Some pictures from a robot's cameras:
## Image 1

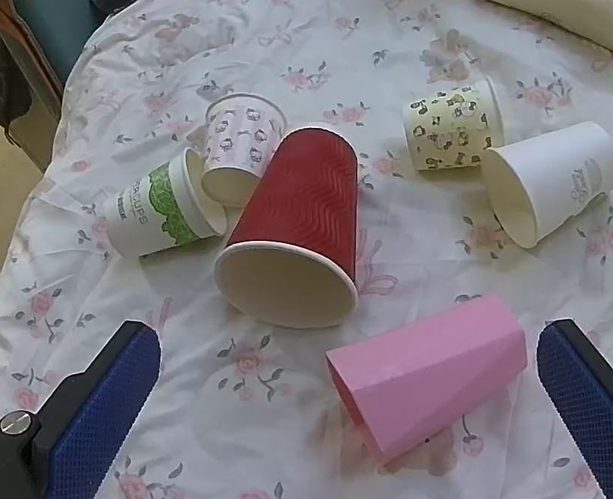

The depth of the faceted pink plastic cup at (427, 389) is 20.7 cm.
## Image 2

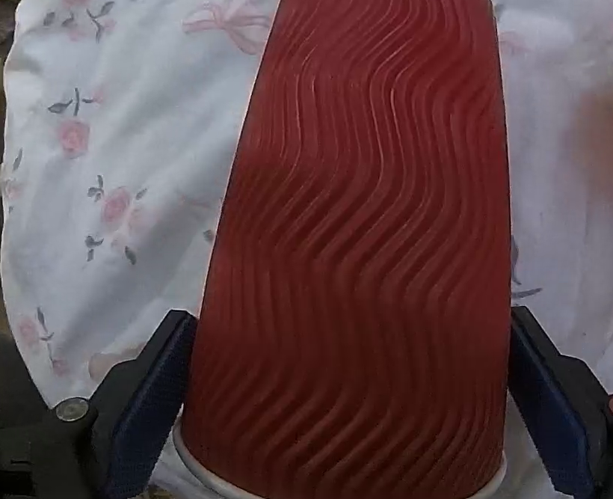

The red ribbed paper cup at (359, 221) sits 7.9 cm from the camera.
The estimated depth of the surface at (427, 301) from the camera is 7.8 cm.
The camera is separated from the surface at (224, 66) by 17.2 cm.
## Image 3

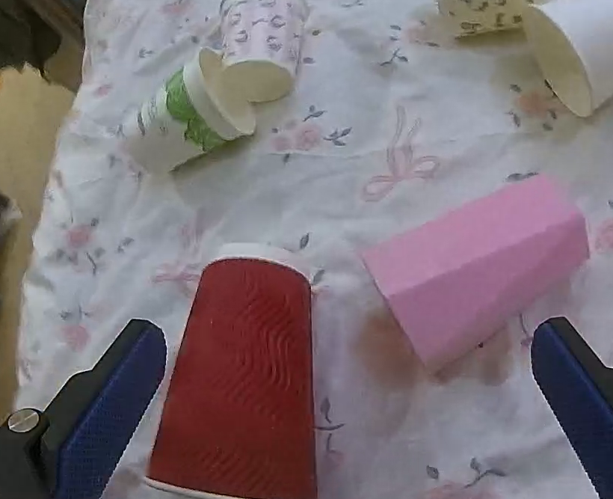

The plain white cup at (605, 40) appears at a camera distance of 17.6 cm.
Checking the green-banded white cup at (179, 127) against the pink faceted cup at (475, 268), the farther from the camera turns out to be the green-banded white cup.
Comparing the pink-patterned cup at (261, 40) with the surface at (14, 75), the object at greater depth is the surface at (14, 75).
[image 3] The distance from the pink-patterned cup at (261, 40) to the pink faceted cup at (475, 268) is 21.0 cm.
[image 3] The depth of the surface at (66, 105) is 146.3 cm.
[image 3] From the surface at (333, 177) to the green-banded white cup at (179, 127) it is 11.0 cm.
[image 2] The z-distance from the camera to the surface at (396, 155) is 8.0 cm.
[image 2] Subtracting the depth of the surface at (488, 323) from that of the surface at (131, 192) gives 11.0 cm.
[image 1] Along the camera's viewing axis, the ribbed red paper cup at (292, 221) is 25.7 cm out.
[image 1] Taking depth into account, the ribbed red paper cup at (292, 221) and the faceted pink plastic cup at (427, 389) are 11.6 cm apart.
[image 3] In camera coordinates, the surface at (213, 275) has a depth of 23.1 cm.
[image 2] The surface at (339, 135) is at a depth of 8.2 cm.
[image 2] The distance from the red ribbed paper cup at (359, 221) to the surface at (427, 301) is 1.8 cm.
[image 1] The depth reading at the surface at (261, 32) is 51.5 cm.
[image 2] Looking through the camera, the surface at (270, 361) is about 8.0 cm away.
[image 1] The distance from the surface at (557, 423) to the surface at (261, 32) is 50.9 cm.
